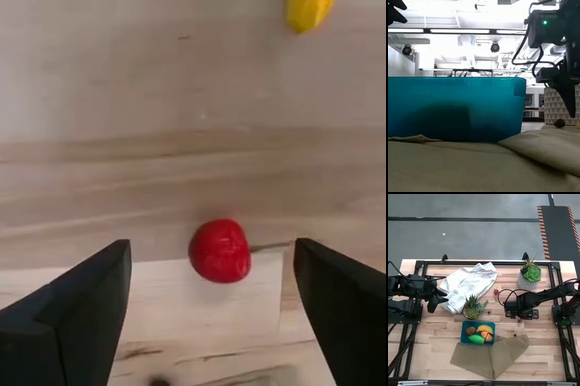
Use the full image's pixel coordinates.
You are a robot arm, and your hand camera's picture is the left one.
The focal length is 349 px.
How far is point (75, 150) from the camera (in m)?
0.123
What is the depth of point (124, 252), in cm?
9.5
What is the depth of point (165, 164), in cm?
12.6
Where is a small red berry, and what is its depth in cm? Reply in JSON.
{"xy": [220, 250], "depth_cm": 12.4}
